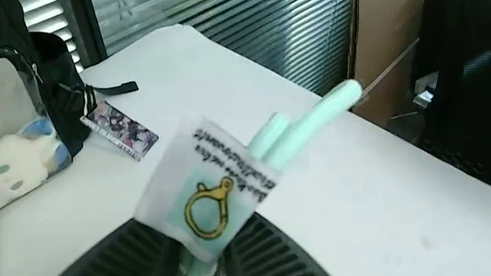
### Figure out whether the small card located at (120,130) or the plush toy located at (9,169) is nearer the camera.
the plush toy

